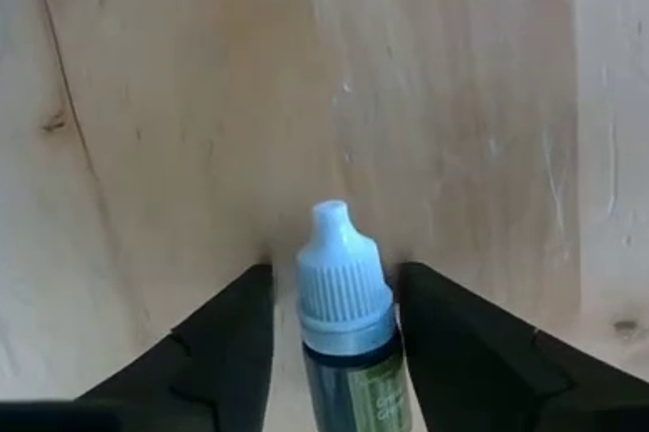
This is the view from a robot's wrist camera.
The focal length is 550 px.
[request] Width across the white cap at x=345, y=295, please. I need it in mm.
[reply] The width across the white cap at x=345, y=295 works out to 14 mm.
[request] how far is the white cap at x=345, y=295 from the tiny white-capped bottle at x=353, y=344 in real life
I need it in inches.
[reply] The straight-line distance between the tiny white-capped bottle at x=353, y=344 and the white cap at x=345, y=295 is 0.3 in.
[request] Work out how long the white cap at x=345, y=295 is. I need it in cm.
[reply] The object referred to as the white cap at x=345, y=295 is roughly 2.6 cm long.
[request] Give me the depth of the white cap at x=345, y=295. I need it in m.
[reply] The camera sees the white cap at x=345, y=295 at a depth of 0.091 m.
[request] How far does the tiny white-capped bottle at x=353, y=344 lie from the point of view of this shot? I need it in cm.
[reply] The tiny white-capped bottle at x=353, y=344 has a depth from the camera of 9.2 cm.
